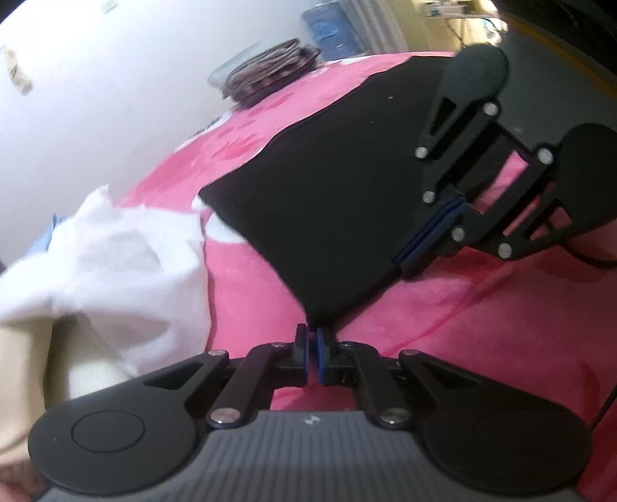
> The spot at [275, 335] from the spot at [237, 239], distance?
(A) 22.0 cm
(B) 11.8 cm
(B)
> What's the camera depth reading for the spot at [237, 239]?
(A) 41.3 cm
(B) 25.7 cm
(B)
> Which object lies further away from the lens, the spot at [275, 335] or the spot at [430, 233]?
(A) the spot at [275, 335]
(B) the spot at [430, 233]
(A)
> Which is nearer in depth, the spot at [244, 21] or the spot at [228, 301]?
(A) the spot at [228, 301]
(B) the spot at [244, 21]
(A)
